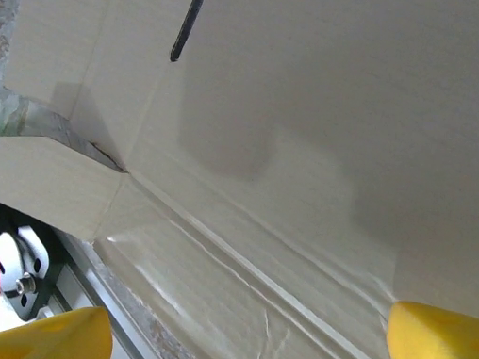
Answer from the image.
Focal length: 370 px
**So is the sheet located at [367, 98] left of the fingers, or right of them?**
right

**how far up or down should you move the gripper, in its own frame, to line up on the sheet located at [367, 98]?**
4.7 cm up

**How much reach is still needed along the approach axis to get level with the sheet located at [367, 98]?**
~4.7 cm

